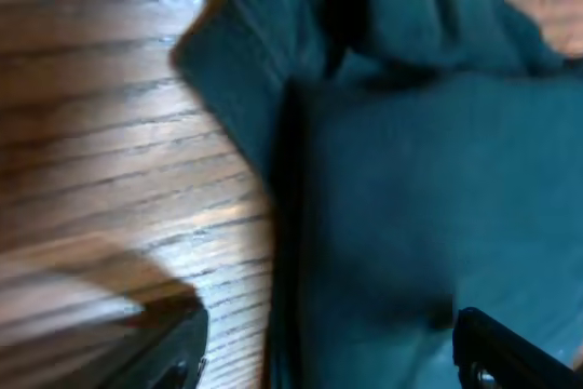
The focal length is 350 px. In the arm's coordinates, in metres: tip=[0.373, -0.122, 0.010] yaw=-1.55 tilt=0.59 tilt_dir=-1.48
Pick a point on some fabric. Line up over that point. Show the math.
Fabric: at (344, 97)
Where the gripper would land: (307, 295)
Error right in the picture ≈ 0.013 m
Error up in the picture ≈ 0.056 m
Picture right, in the arm's axes = (cos(yaw), sin(yaw)) = (cos(-1.55), sin(-1.55)) = (0.021, -1.000)
Picture up, in the arm's axes = (-sin(yaw), cos(yaw)) = (1.000, 0.021)
Move = error right · picture right + error up · picture up = 0.013 · (0.021, -1.000) + 0.056 · (1.000, 0.021) = (0.056, -0.012) m
New position = tip + move = (0.373, -0.122) + (0.056, -0.012) = (0.429, -0.134) m
Distance to move = √(0.056² + (-0.012)²) = 0.057 m
Lined up before moving (within 0.02 m)? 0.057 ≥ 0.02, so no
